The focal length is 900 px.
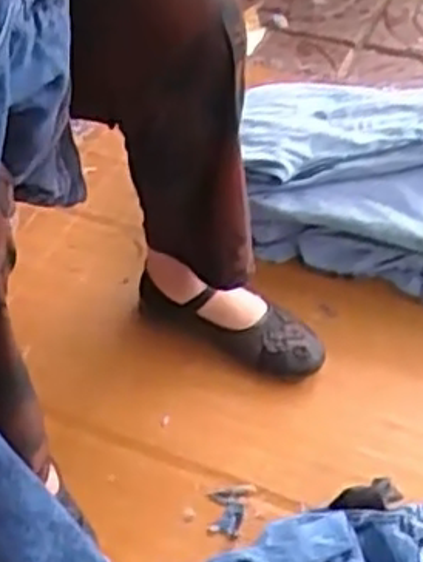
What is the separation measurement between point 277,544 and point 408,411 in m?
0.316

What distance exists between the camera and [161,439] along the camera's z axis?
0.918 metres

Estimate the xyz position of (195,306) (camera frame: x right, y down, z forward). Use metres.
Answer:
(-0.018, 0.027, 0.972)

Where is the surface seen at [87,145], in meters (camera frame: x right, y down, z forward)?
(-0.174, -0.189, 1.247)

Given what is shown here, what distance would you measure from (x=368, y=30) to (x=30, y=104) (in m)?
1.104

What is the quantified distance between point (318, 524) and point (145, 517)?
19.2 cm

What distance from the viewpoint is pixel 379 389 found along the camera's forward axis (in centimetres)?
97.7

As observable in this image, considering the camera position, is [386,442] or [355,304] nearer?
[386,442]

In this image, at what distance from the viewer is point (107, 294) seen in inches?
41.64

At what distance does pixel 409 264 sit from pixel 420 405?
172mm

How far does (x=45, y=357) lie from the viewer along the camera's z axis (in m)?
0.973

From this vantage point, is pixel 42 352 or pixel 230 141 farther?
pixel 42 352

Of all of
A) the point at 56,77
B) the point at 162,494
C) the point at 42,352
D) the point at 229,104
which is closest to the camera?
the point at 56,77

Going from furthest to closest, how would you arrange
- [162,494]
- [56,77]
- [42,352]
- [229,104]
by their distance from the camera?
[42,352] > [162,494] > [229,104] > [56,77]

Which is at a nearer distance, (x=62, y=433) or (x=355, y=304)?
(x=62, y=433)

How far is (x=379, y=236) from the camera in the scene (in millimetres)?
1044

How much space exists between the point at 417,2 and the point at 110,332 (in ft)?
3.122

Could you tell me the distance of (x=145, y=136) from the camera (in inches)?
32.74

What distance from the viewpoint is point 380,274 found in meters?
1.076

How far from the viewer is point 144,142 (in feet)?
2.749

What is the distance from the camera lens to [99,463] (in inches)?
35.11

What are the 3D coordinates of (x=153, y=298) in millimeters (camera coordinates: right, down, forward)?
(-68, 21, 1048)

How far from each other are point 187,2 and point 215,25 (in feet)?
0.097
